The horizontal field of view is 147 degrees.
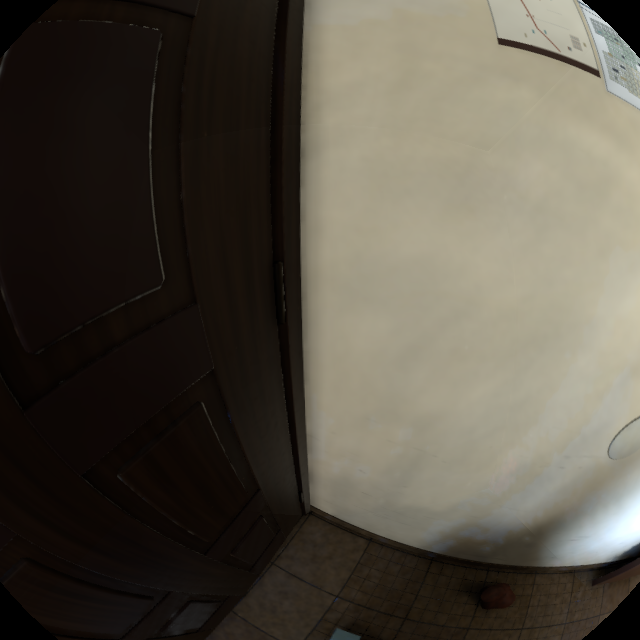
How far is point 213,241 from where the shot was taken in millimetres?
242

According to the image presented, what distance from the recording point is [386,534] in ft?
2.29

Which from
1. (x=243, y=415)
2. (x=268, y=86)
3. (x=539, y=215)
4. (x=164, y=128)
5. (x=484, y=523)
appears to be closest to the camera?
(x=164, y=128)

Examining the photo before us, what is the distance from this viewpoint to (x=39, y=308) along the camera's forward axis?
9.4 cm

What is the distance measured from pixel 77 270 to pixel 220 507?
0.43 m

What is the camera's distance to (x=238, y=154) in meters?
0.23

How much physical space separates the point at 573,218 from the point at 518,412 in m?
0.29

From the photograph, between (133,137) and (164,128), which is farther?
(164,128)

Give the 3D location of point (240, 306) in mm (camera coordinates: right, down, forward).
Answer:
(-102, -17, 308)

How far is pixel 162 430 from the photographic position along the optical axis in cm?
22.7

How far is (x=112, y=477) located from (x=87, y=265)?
8.51 inches

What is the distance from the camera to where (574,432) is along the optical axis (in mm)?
234

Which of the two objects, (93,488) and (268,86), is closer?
(93,488)

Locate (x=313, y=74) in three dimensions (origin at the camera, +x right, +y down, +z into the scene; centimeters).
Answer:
(-0.9, -35.3, 23.4)

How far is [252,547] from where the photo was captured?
0.48 metres

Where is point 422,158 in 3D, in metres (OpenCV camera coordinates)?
(0.122, -0.192, 0.235)

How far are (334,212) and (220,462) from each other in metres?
0.41

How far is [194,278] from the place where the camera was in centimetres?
23.2

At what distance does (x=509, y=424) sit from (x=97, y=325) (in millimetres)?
550

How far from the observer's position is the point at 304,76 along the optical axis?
241 millimetres

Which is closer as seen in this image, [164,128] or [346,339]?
[164,128]

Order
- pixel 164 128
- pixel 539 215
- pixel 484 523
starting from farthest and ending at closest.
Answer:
pixel 484 523 > pixel 539 215 > pixel 164 128

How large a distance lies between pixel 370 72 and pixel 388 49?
47mm
